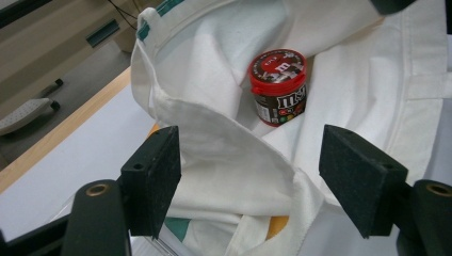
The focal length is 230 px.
Hit the fabric at column 378, row 88 sideways toward the farthest side edge of the frame. Which way is that, right or left?
Answer:
Left
A hand reaching in from which edge of the photo is more likely to knock the fabric at column 378, row 88, left or right?
Answer:
Right
